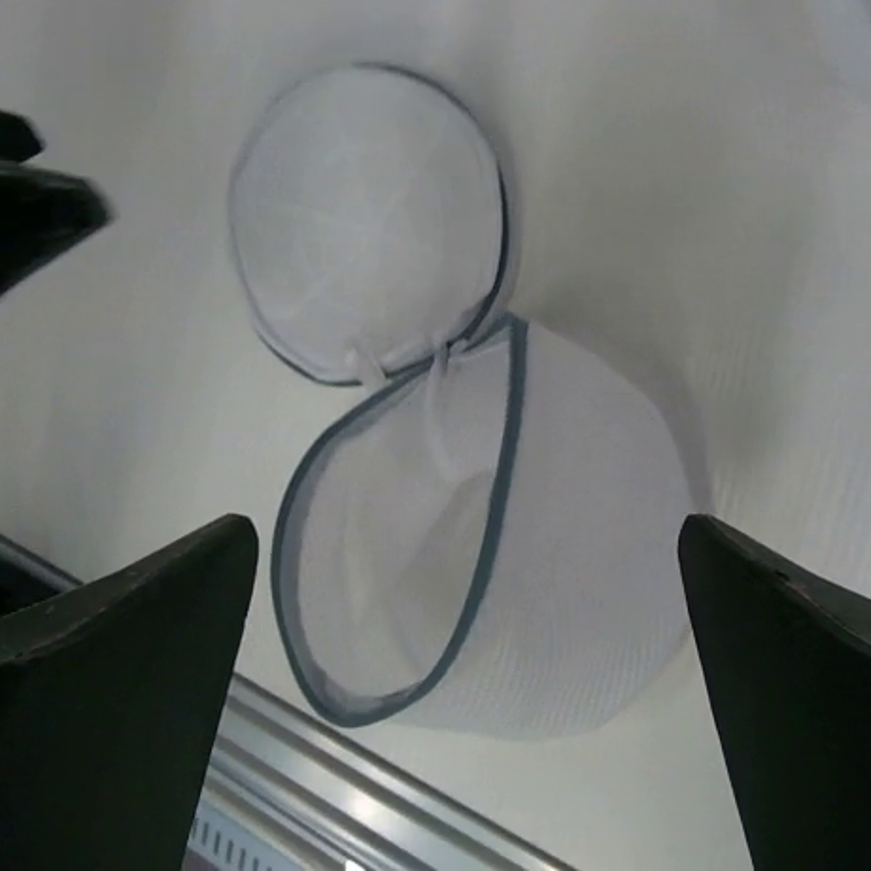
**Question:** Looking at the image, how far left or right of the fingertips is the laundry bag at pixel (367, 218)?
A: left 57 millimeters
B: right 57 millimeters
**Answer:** A

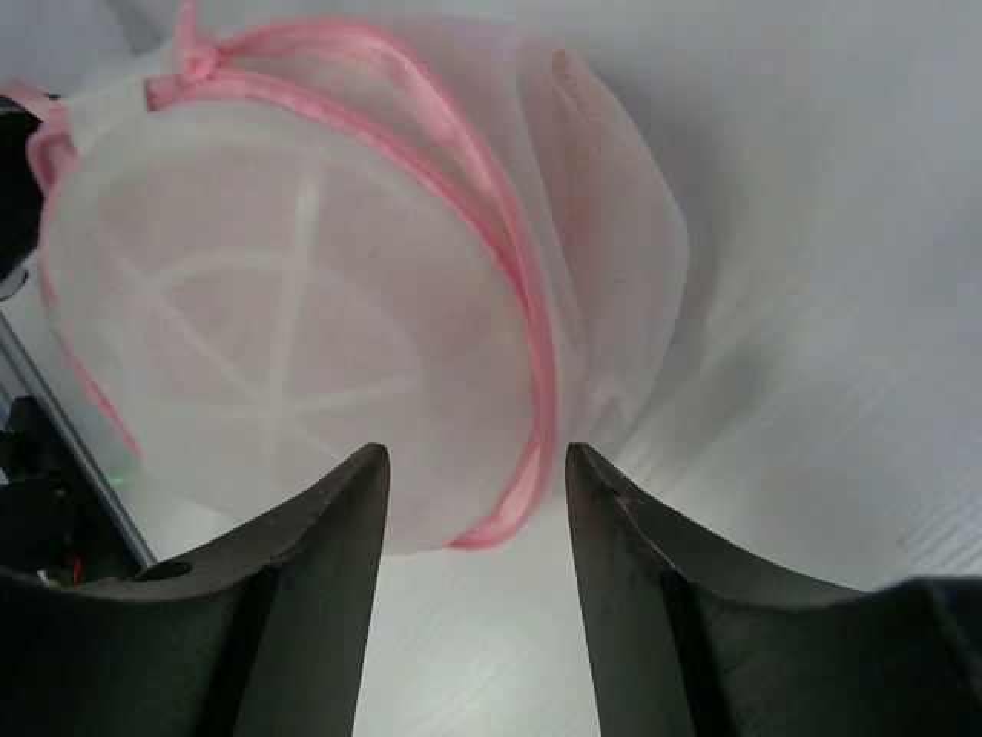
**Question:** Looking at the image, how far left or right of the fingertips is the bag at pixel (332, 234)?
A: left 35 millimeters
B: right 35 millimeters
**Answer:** A

